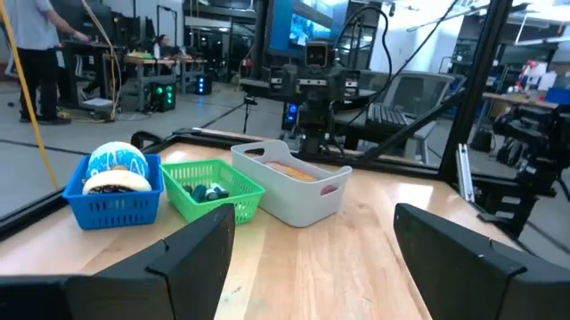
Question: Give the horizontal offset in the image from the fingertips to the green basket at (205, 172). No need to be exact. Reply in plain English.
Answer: About 0.16 metres to the left.

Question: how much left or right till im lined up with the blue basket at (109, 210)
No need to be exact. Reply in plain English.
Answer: Something like 0.24 metres to the left.

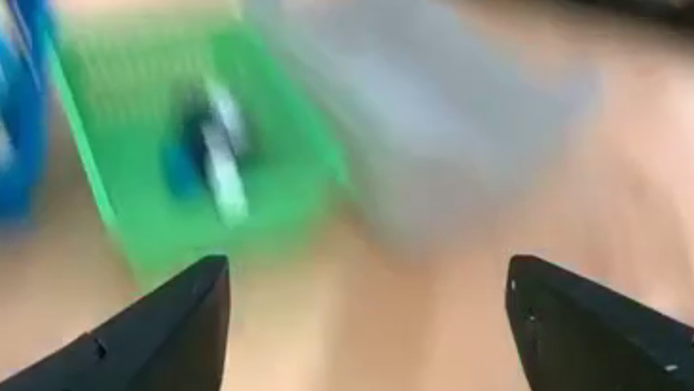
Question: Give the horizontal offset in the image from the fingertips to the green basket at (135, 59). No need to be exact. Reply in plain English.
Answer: About 0.11 metres to the left.

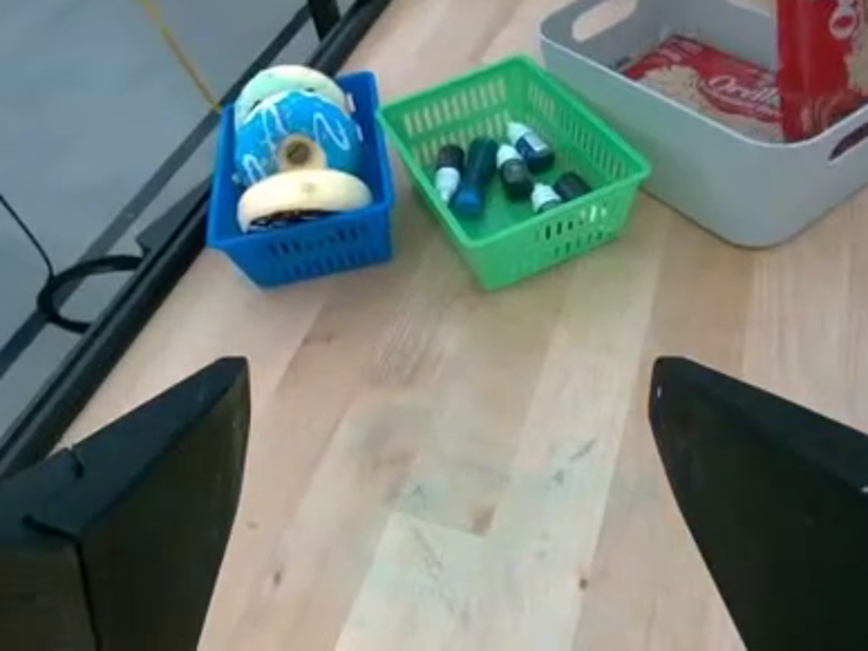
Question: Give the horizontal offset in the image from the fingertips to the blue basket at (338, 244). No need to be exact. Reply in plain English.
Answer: About 0.04 metres to the left.

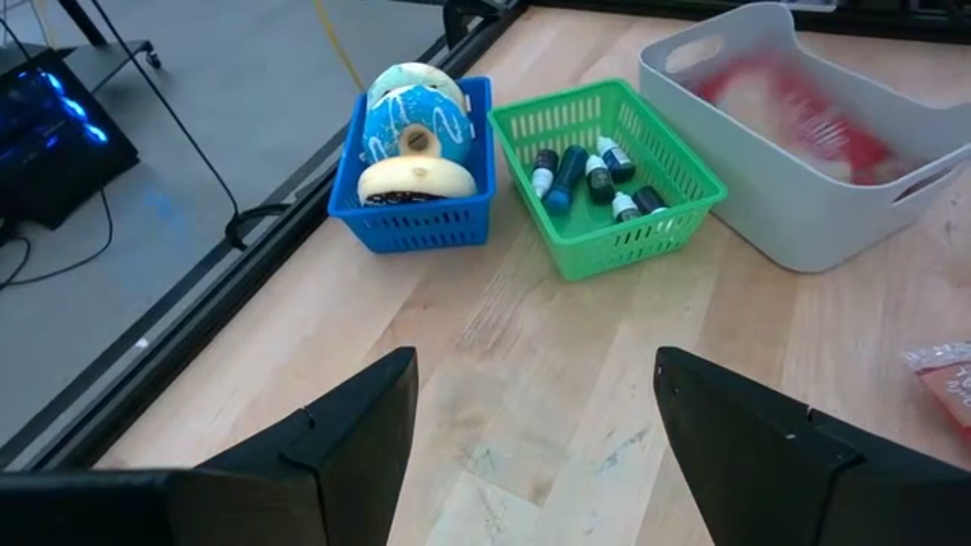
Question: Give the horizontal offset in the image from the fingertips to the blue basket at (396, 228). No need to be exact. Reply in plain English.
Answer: About 0.08 metres to the left.

